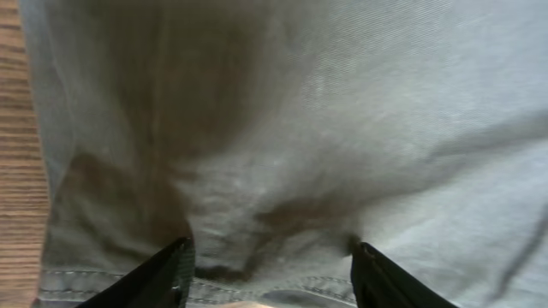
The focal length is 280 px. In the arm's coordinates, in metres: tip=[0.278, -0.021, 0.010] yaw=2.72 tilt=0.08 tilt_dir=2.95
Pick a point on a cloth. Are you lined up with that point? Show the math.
Cloth: at (275, 128)
Where the gripper would land: (269, 226)
Error right in the picture ≈ 0.002 m
Error up in the picture ≈ 0.039 m
Picture right, in the arm's axes = (cos(yaw), sin(yaw)) = (cos(2.72), sin(2.72)) = (-0.912, 0.409)
Picture up, in the arm's axes = (-sin(yaw), cos(yaw)) = (-0.409, -0.912)
Move = error right × picture right + error up × picture up = 0.002 × (-0.912, 0.409) + 0.039 × (-0.409, -0.912) = (-0.018, -0.035) m
New position = tip + move = (0.278, -0.021) + (-0.018, -0.035) = (0.260, -0.056) m
Distance to move = √((-0.018)² + (-0.035)²) = 0.039 m
Lined up (within 0.02 m)? 0.039 ≥ 0.02, so no
